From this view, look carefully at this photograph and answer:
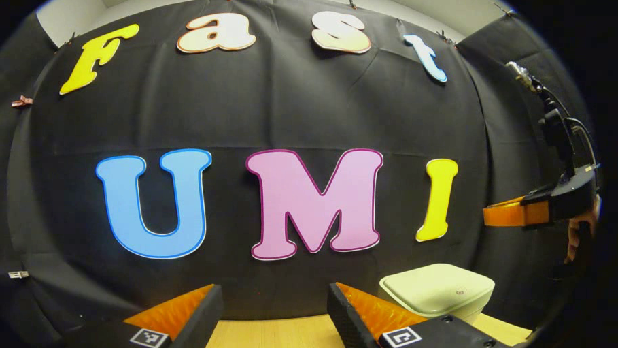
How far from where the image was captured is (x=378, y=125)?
58.3 centimetres

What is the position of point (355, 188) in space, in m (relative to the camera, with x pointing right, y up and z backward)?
(0.119, -0.039, -0.546)

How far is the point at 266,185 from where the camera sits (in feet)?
1.616

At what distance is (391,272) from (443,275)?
228 mm

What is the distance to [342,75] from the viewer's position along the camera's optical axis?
0.578 metres

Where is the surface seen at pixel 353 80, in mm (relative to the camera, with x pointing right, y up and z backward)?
(140, 315, -587)

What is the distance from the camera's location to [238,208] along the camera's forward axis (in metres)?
0.476

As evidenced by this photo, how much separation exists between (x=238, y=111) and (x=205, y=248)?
1.277ft

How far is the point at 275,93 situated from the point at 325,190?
0.303m

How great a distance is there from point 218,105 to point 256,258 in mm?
438

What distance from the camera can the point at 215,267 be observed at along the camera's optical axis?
1.508 ft

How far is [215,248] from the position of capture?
1.504ft

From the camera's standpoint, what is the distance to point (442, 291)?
28.6cm

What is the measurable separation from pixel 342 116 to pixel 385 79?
0.241 metres

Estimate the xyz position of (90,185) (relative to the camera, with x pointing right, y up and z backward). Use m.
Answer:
(-0.563, -0.018, -0.354)

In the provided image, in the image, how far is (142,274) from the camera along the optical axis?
402 millimetres

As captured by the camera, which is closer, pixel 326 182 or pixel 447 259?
pixel 326 182

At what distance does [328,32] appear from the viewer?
0.590 m

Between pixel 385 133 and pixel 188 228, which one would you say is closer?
pixel 188 228

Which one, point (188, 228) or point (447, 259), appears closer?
point (188, 228)

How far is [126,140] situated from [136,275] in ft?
1.385
